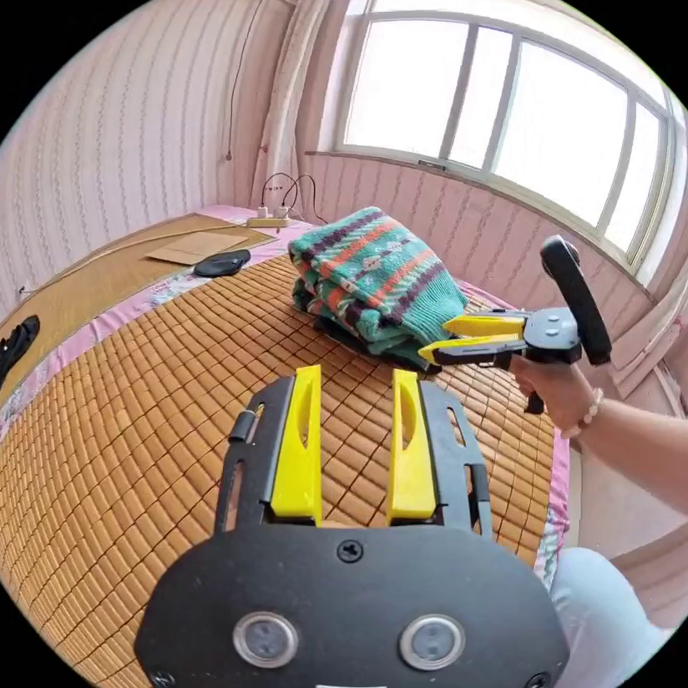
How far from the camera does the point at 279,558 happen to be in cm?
3.9

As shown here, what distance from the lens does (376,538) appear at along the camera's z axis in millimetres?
44

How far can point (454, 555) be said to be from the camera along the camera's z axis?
0.123 feet

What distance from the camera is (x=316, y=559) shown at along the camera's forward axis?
0.040 m

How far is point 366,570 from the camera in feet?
0.121

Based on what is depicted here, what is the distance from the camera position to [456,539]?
41 millimetres

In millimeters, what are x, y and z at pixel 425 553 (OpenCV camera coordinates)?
(19, 49, 39)

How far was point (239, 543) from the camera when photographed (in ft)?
0.138

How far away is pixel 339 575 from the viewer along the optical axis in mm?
36

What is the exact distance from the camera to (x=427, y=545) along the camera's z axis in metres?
0.041
